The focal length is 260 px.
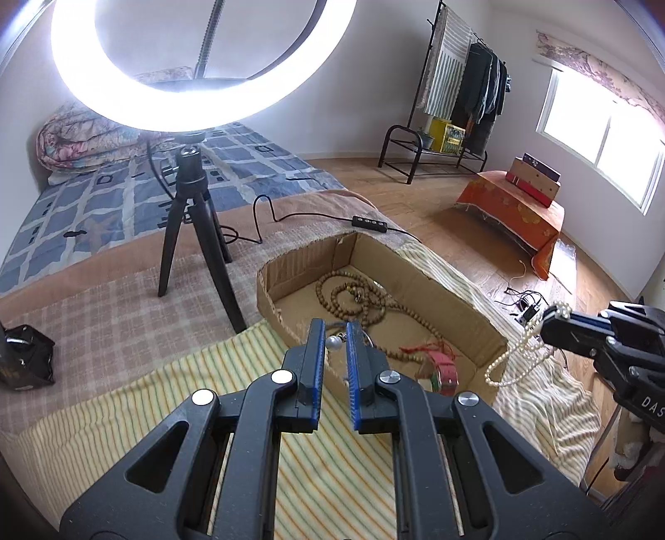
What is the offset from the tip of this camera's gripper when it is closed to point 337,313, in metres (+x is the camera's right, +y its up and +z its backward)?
(0.005, -0.026, -0.169)

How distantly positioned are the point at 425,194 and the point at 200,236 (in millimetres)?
1690

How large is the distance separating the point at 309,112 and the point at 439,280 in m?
1.58

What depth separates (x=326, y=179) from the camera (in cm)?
68.5

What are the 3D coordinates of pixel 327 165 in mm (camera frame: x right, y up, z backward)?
(-42, 684, -1734)

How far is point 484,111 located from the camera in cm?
163.1

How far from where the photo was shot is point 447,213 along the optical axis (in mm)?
1487

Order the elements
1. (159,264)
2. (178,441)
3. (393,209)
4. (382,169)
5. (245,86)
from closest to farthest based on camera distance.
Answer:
(178,441), (245,86), (159,264), (393,209), (382,169)

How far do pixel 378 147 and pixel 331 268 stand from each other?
203.4cm

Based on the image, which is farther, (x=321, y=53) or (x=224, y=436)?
(x=321, y=53)

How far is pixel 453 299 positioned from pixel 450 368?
105mm

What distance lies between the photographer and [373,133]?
6.375 feet

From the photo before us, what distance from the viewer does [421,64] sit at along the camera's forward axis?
167.2 centimetres

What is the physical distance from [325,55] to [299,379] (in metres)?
0.26

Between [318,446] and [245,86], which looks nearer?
[245,86]

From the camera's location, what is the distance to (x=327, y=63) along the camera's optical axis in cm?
132.5

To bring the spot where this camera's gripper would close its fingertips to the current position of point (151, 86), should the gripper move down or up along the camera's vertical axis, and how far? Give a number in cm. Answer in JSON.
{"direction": "up", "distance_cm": 15.5}

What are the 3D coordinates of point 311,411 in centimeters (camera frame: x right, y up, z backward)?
(-0.7, -4.5, -6.9)

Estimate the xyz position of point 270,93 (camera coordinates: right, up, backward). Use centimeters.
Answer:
(-5.5, 14.6, -18.2)

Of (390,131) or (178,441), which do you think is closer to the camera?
(178,441)

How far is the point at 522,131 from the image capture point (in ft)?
6.82

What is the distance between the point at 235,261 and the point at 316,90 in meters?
1.57

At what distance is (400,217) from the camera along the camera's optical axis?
4.289 feet

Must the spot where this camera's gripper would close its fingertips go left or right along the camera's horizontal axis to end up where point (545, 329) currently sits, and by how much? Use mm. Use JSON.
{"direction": "right", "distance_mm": 122}

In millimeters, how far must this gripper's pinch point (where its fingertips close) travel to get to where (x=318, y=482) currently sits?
158

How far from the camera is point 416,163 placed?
164.9cm

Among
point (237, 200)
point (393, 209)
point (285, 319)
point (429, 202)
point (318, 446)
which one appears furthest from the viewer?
point (429, 202)
